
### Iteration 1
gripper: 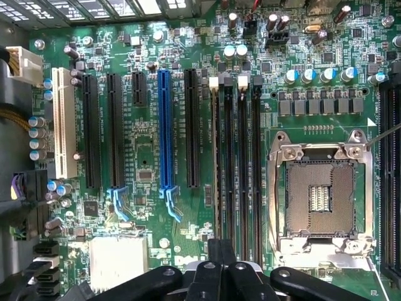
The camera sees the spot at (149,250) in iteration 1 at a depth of 0.201 m.
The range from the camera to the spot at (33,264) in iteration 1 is 0.196 m.

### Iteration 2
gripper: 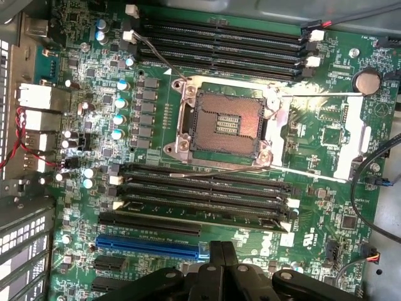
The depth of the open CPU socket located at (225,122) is 0.214 m.
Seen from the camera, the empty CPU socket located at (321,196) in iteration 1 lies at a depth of 0.187 m.
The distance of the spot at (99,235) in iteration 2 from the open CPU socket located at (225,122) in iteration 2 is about 0.150 m.
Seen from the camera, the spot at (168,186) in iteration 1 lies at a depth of 0.189 m.
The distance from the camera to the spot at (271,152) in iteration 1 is 0.189 m.
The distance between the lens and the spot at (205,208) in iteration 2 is 0.219 m.
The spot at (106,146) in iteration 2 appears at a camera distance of 0.217 m.
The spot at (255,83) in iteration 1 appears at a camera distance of 0.171 m.
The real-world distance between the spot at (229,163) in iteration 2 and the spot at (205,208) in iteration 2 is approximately 0.046 m.
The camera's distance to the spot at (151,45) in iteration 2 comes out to 0.200 m.
